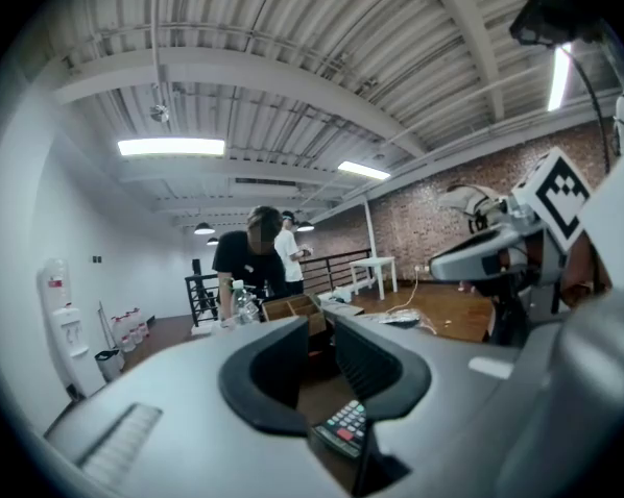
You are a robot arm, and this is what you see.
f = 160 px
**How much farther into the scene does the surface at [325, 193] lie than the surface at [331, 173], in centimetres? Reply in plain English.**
About 89 centimetres.

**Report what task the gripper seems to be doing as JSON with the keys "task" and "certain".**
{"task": "reaching for or handling a dark handheld device with many buttons, possibly a calculator", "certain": false}

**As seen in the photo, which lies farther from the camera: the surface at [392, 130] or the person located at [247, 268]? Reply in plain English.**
The surface at [392, 130] is the farther one.

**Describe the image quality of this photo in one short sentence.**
The photo is a wide fisheye view with strong distortion, dark corners and a slightly soft look.

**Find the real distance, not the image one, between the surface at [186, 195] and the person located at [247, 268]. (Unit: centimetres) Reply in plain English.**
Close to 404 centimetres.

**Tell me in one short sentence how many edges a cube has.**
A cube has 12 edges.

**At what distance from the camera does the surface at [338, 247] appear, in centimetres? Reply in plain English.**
Depth: 543 centimetres.

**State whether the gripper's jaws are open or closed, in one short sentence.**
The gripper's jaws are open.

